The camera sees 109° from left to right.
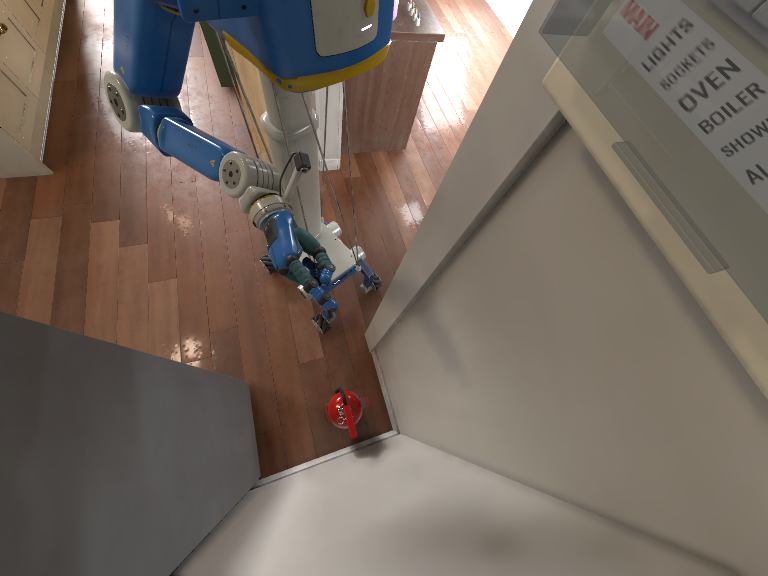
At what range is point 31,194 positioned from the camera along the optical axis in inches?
63.84

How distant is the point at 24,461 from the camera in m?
0.346

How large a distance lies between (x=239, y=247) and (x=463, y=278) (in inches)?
62.98

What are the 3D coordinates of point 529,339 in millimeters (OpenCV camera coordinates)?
(221, 78, 419)

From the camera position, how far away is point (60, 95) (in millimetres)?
1920

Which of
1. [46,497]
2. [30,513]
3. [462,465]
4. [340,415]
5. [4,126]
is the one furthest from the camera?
[4,126]

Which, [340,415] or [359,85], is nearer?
[340,415]

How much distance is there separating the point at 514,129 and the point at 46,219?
2.445 m

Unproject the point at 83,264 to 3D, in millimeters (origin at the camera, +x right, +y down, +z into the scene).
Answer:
(-1662, -130, 1525)

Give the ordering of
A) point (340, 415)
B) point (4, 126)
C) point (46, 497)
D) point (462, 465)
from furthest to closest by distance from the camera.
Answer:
point (4, 126) → point (340, 415) → point (462, 465) → point (46, 497)

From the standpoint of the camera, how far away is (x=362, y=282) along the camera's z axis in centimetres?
178.4

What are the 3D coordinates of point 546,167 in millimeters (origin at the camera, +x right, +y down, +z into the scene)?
(197, -146, 334)

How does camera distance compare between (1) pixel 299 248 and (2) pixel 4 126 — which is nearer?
(1) pixel 299 248

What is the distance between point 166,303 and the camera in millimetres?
1524

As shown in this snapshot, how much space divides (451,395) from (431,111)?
269.8 centimetres

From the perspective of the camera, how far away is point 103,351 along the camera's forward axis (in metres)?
0.512

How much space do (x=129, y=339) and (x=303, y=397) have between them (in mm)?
943

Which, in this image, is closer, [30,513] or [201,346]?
[30,513]

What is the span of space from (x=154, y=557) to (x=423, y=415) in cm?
73.8

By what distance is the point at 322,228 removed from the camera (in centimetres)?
145.7

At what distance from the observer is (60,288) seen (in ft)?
4.787

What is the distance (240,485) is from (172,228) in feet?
4.918

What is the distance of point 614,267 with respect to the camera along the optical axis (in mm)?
285
